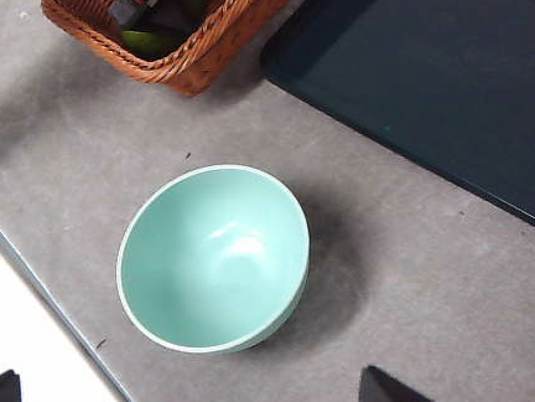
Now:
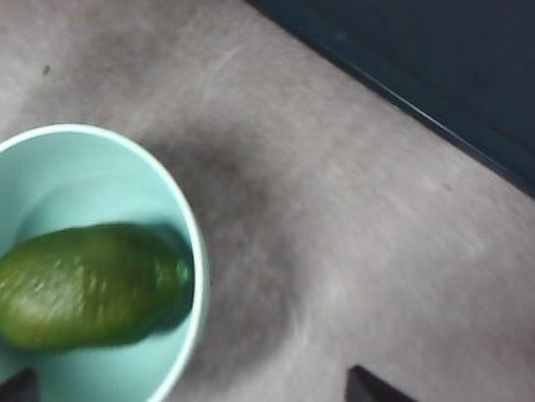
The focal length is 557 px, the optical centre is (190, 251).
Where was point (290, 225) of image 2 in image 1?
[356, 239]
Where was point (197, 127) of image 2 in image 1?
[291, 184]
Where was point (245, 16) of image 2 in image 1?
[323, 121]
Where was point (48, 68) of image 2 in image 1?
[190, 154]
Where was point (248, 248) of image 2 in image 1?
[327, 255]
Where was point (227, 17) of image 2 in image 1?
[311, 122]
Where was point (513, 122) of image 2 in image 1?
[499, 172]
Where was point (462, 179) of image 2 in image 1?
[470, 207]
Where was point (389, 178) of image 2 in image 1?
[422, 208]
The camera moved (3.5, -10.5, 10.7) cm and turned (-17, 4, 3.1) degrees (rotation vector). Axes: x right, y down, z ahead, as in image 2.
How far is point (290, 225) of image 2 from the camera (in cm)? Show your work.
Same point in image 1: (356, 239)
Lens distortion: small
With the camera's turn undone = (356, 239) rotated by (17, -4, -3.1) degrees = (316, 61)
Shift in y = 61 - 225 = -164 px
Pixels from centre = 61 - 251 = -190 px
Depth = (focal length · move down - pixels from centre · move ahead) / shift = (557 · (-10.5) - (-190) · 10.7) / (-164) = (-5848.5 - (-2033)) / (-164) = -3815.5 / (-164) = 23.3 cm
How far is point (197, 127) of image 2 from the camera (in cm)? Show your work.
Same point in image 1: (291, 184)
Lens distortion: small
With the camera's turn undone = (291, 184) rotated by (17, -4, -3.1) degrees = (249, 1)
Shift in y = 1 - 127 = -126 px
Pixels from centre = 1 - 251 = -250 px
Depth = (focal length · move down - pixels from centre · move ahead) / shift = (557 · (-10.5) - (-250) · 10.7) / (-126) = (-5848.5 - (-2675)) / (-126) = -3173.5 / (-126) = 25.2 cm
